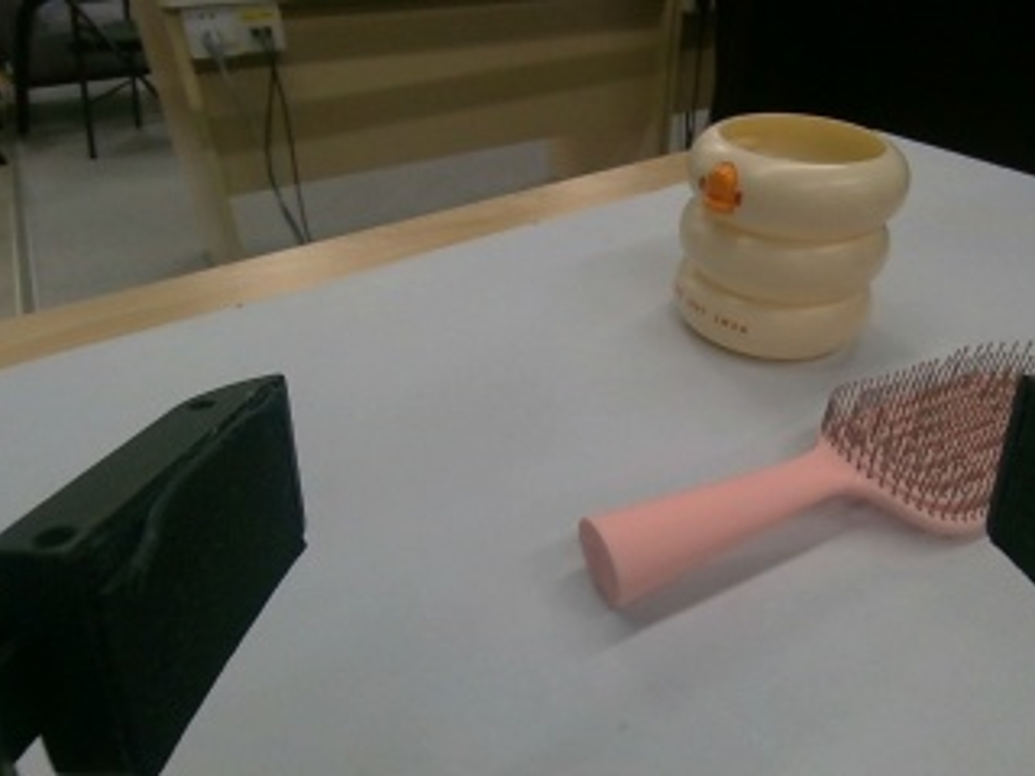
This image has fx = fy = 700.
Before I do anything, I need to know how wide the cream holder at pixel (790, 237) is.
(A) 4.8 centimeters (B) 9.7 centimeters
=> B
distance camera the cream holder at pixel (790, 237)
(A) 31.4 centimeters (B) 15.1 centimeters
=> A
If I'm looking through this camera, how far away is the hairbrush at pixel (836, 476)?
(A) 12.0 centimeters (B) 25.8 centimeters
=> B
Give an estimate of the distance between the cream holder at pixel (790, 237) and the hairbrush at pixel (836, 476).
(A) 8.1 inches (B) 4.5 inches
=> B
